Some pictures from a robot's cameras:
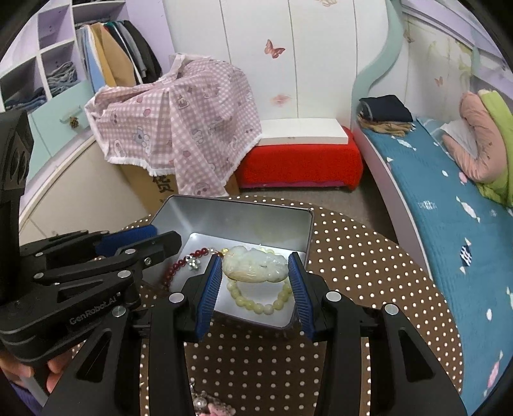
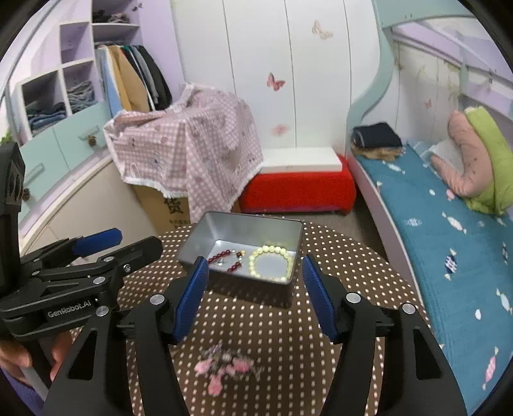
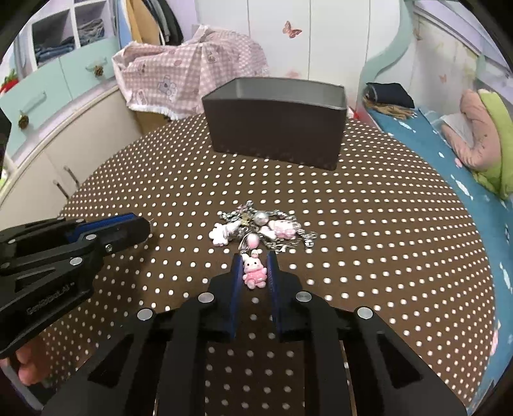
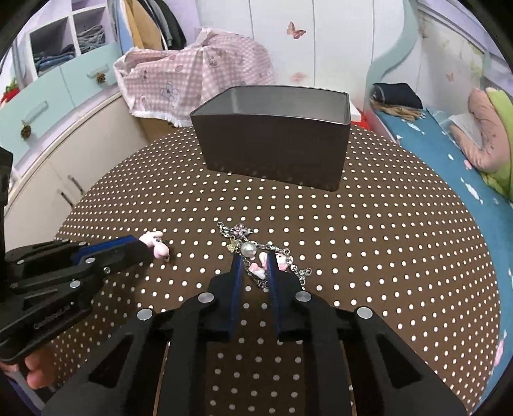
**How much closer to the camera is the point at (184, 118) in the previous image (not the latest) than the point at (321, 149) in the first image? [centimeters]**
70.7 cm.

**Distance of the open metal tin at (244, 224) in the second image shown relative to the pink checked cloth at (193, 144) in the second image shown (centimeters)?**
Approx. 52.1 cm.

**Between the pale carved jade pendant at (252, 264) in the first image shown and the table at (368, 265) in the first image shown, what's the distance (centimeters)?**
Approx. 13.5 cm.

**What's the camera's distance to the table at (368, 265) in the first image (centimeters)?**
Approx. 17.6 cm.

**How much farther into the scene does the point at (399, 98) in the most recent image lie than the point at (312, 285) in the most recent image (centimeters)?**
Approx. 66.8 cm.

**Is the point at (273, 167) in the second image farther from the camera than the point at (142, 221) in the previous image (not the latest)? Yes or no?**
Yes.

